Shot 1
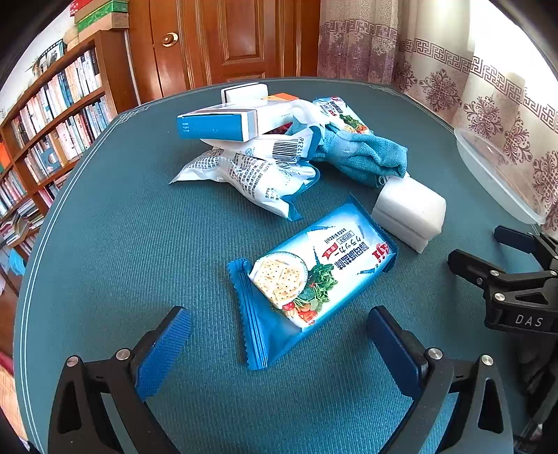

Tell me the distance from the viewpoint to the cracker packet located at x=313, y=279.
about 10.5 centimetres
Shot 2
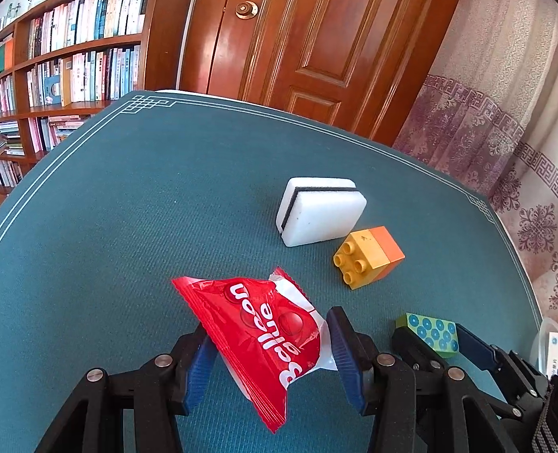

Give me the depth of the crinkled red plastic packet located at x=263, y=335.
about 9.0 centimetres
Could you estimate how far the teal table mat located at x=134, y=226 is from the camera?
about 16.6 centimetres
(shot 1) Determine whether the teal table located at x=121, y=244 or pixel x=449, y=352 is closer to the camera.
pixel x=449, y=352
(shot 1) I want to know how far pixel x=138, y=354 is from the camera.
about 6.3 centimetres
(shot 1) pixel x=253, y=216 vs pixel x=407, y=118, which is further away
pixel x=407, y=118
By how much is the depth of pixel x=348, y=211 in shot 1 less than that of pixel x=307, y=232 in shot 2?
5.3 centimetres
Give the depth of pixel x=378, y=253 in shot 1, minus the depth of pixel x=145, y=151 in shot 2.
-11.6 centimetres
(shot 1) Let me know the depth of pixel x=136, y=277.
about 12.3 centimetres
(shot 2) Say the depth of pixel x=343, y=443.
about 9.8 centimetres
